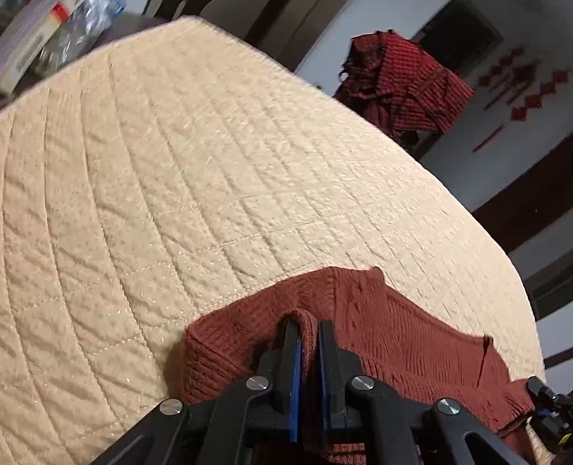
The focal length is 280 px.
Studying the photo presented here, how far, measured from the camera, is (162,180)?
0.538ft

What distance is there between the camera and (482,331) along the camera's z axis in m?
0.267

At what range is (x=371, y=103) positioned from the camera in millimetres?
855

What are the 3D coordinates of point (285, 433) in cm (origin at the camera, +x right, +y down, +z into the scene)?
(-0.1, 5.2, 6.0)

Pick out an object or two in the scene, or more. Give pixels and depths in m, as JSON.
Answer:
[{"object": "rust-red ribbed knit garment", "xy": [384, 332], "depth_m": 0.161}, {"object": "red-and-black checked cloth", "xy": [402, 82], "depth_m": 0.791}]

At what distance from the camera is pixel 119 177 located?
14.8cm

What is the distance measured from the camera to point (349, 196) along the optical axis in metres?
0.262

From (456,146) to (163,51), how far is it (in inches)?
109.46

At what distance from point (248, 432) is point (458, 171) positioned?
2.719m

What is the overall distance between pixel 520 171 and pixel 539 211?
69.2 cm

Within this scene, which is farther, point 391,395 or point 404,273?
point 404,273

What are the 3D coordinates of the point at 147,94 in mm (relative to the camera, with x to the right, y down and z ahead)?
(-121, -120, 200)

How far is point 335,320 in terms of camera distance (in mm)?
147

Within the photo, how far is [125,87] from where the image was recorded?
19.2 centimetres

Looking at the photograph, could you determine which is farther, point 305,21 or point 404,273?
point 305,21

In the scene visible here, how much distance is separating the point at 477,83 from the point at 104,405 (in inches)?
136.96

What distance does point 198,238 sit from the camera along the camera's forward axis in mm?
156
